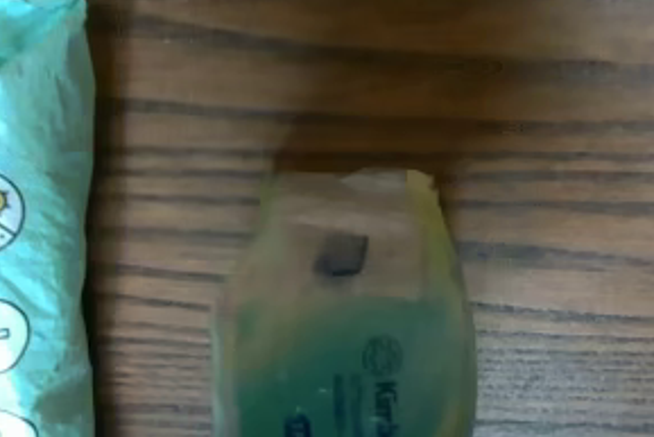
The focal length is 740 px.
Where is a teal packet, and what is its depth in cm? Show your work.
Location: (342, 320)
Edges: (216, 406), (474, 406)
Apparent size = 474 - 216 = 258 px
True size ~ 2.6 cm
Distance from the camera = focal length * true size / apparent size = 740 * 2.6 / 258 = 7.5 cm
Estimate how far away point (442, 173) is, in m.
0.118
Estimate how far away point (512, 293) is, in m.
0.124
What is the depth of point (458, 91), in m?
0.114
